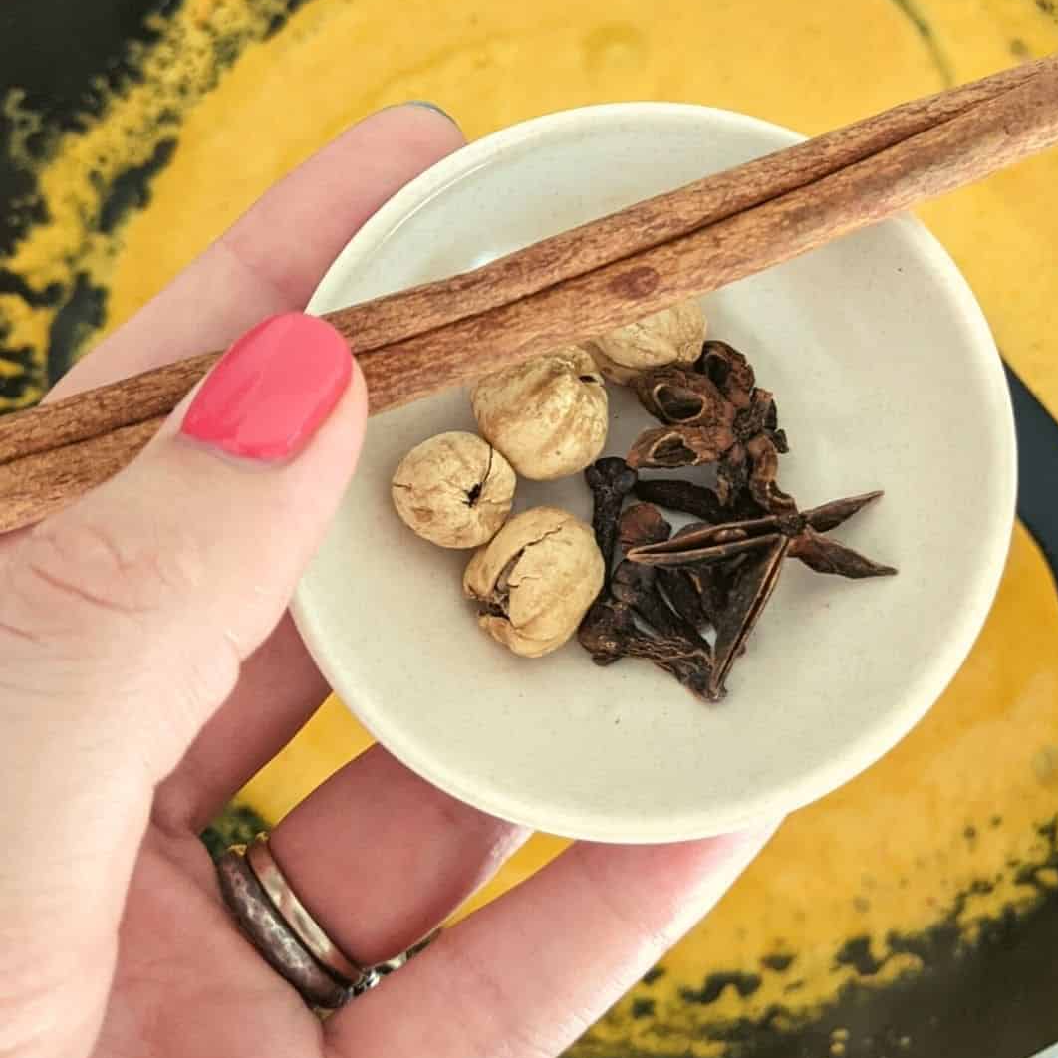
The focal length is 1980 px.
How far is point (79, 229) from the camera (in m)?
0.241
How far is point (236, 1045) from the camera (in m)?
0.202
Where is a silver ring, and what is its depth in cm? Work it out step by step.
Pixel: (300, 915)
Opposite edges: (248, 846), (352, 984)
Span in pixels = √((352 − 248)² + (984 − 846)²) = 173 px
Physical span ≈ 1.9 cm
Distance from the camera = focal length × physical span / span in pixels = 1980 × 1.9 / 173 = 21.7 cm
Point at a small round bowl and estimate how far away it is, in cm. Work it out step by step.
Pixel: (843, 424)
Opposite edges: (493, 812), (897, 220)
Span in pixels = √((897 − 493)² + (812 − 220)²) = 717 px
Physical span ≈ 7.1 cm
Distance from the camera = focal length × physical span / span in pixels = 1980 × 7.1 / 717 = 19.6 cm
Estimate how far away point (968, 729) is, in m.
0.233
